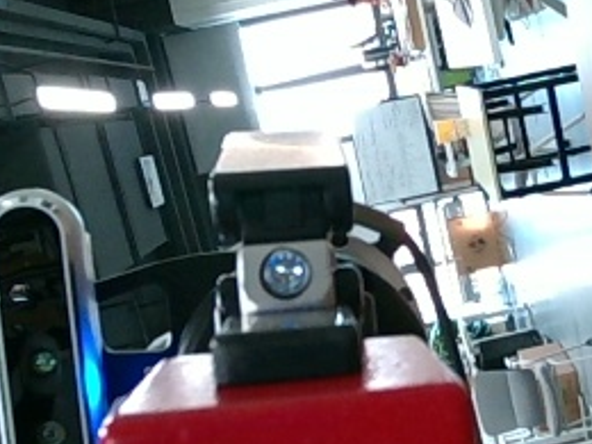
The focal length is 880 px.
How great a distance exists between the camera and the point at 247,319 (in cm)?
14.1

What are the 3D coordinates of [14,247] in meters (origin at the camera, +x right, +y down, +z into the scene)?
(-0.091, 0.009, 0.313)

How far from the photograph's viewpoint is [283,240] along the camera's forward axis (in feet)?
0.488

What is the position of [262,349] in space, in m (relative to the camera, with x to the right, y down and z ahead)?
(-0.005, 0.019, 0.136)

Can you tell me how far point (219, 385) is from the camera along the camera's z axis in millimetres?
136

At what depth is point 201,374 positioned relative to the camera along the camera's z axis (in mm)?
145

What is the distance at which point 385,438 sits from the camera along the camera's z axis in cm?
12.5

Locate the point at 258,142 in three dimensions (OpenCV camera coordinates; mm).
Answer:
(-7, -15, 173)

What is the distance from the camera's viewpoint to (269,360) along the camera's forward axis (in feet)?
0.447

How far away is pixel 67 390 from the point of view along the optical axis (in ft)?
1.001

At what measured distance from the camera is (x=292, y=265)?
5.75 inches

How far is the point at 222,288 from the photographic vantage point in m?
0.151
